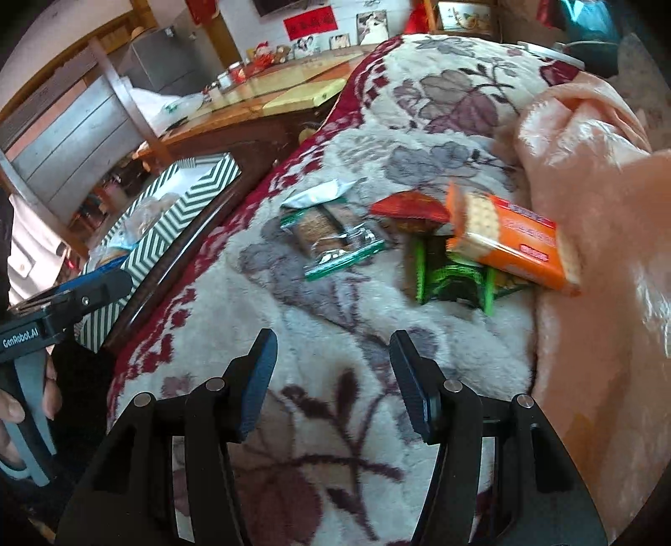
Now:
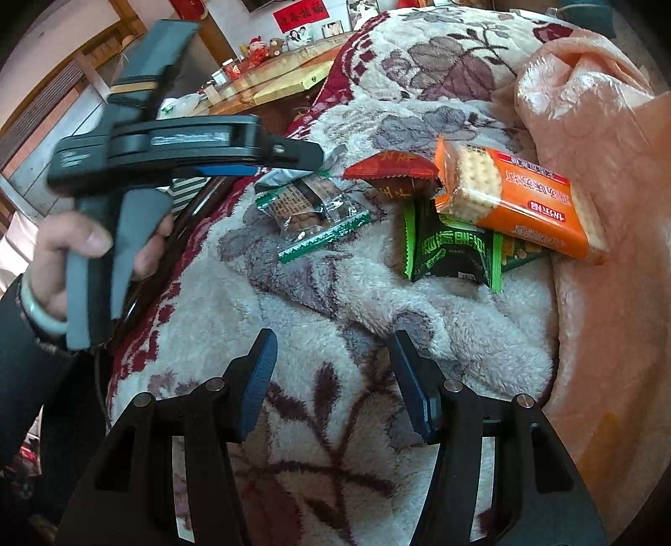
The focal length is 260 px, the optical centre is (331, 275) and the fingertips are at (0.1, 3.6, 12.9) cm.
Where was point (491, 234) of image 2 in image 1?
[487, 268]
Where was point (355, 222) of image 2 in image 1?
[372, 249]
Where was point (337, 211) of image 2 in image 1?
[358, 239]
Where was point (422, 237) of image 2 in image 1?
[431, 268]
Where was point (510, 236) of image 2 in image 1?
[502, 271]
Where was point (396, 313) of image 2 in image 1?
[408, 330]
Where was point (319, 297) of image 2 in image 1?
[342, 314]
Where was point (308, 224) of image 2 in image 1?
[332, 248]
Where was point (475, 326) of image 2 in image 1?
[470, 342]
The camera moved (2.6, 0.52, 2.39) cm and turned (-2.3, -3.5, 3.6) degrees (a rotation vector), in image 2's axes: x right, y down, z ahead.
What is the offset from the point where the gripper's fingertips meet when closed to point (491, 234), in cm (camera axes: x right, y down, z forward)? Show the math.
Same point in image 1: (487, 268)
Lens distortion: too large to triangulate
Estimated depth ≈ 12.0 cm
Right of the camera ≈ 8.6 cm
Down from the camera ≈ -2.2 cm
From the fingertips = (right, down, depth) − fingertips = (8.6, -2.2, 12.0) − (0.1, 3.6, 12.9) = (8.5, -5.8, -0.9) cm
Between the fingers? no
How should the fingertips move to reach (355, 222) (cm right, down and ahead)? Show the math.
Same point in image 1: (372, 249)
Lens distortion: small
Without the rotation = (372, 249) rotated by (2.3, 3.5, -3.6) degrees = (387, 235)
Disparity in x = 387 − 355 = 32 px
Pixels from centre = 387 − 331 = 56 px
Depth = (focal length × move right − pixels from centre × move ahead) ÷ disparity = (260 × 2.6 − 56 × 2.39) ÷ 32 = (676 − 133.84) ÷ 32 = 542.16 ÷ 32 = 16.9 cm
Right of the camera = (x − centre x) × depth ÷ focal length = (355 − 331) × 16.9 ÷ 260 = 1.6 cm
Down from the camera = (y − centre y) × depth ÷ focal length = (222 − 275) × 16.9 ÷ 260 = -3.4 cm
From the fingertips = (right, down, depth) − fingertips = (1.6, -3.4, 16.9) − (0.1, 3.6, 12.9) = (1.5, -7.0, 4.0) cm
Between the fingers? no
